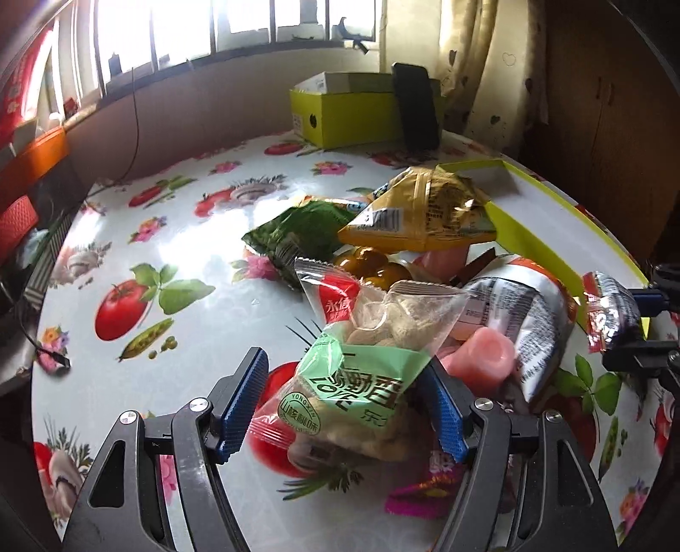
What depth would a depth sensor at the camera report for the green label seen at (366, 370)? Round it.
Answer:
0.09 m
Point (417, 118) is how far from the camera? Round it.
Answer:
0.36 m
Distance of the flower-and-tomato printed tablecloth seen at (179, 238) from the lens? Round it.
Answer:
0.23 m
I want to know how far point (424, 160) is from the camera. Round it.
Answer:
0.35 m
